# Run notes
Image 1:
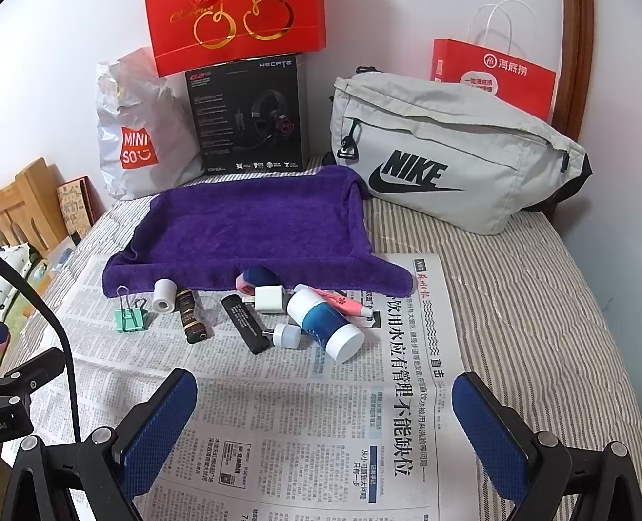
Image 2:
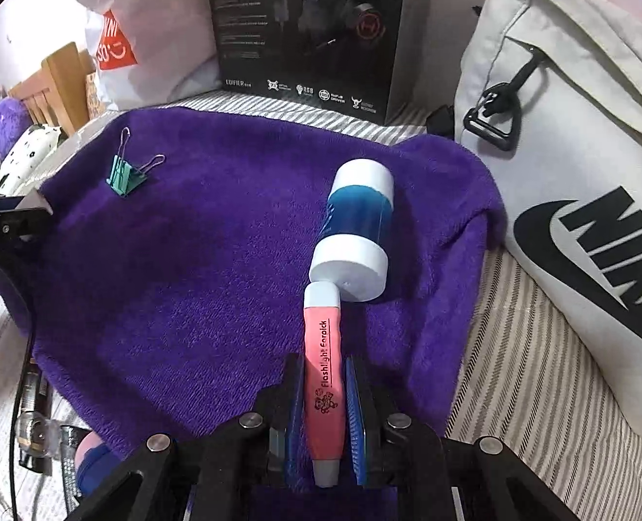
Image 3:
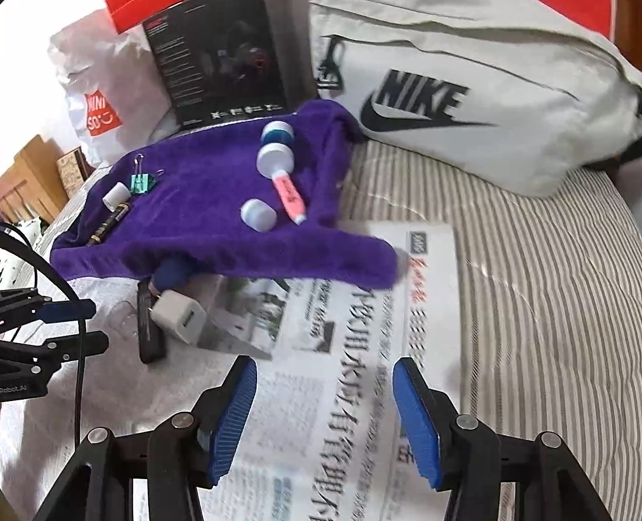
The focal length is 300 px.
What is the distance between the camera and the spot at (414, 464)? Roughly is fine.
5 inches
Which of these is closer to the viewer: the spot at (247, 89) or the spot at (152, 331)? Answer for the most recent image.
The spot at (152, 331)
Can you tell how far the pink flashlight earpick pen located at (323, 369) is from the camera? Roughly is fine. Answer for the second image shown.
4 inches
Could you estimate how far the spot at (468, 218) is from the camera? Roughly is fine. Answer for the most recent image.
9 inches
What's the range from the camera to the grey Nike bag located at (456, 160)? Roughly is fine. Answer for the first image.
14 inches
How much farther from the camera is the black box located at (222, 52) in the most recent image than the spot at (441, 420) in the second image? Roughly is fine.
10 inches
